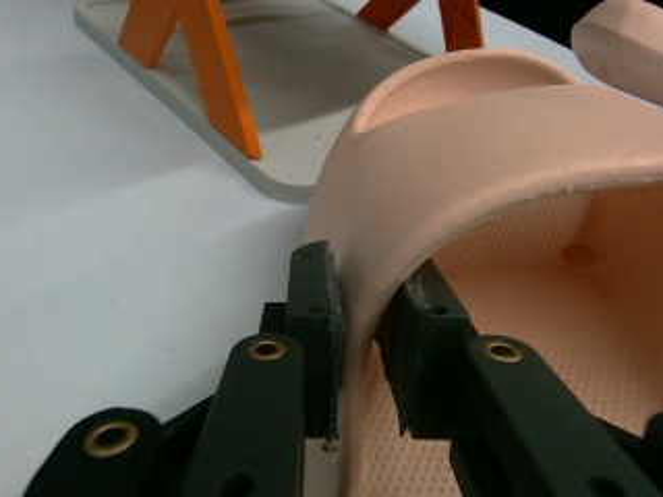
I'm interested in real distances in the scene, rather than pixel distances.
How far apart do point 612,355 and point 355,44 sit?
31.8 cm

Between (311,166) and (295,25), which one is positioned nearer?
(311,166)

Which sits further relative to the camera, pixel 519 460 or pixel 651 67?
pixel 651 67

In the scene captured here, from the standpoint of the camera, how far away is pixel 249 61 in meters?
0.32

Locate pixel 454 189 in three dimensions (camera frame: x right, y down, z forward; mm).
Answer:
(22, -10, 81)

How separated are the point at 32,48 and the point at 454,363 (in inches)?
13.28

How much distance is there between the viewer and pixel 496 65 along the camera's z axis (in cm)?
17.0

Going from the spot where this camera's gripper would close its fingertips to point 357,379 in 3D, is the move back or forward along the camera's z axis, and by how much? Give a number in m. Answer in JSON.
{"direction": "back", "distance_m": 0.027}

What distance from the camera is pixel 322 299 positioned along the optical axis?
8.1 cm

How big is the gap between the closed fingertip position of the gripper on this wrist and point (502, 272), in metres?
0.10

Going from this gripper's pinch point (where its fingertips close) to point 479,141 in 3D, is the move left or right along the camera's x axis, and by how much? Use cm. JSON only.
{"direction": "right", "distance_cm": 2.3}

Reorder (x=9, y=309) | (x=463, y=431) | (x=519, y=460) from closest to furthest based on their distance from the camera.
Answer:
(x=519, y=460) → (x=463, y=431) → (x=9, y=309)

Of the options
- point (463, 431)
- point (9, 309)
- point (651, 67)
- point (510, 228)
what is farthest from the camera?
point (651, 67)

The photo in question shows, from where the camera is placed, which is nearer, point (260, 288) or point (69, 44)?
point (260, 288)

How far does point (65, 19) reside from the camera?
323 millimetres

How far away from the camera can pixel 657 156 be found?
76 millimetres

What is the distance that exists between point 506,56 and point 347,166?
0.289ft

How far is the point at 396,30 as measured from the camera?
1.526 feet

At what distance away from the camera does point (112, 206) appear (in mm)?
203

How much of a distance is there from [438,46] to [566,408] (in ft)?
1.52

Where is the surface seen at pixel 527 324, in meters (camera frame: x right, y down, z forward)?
(0.076, 0.029, 0.176)

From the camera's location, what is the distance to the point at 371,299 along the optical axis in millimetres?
84

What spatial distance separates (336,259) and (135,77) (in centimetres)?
25.0

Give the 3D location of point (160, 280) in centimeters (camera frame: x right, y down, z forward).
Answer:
(-6.9, 1.3, 17.9)

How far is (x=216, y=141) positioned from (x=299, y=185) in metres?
0.06

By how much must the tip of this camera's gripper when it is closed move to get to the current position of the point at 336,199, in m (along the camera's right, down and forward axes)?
(-0.005, -0.021, 0.008)

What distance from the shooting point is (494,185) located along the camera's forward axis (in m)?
0.08
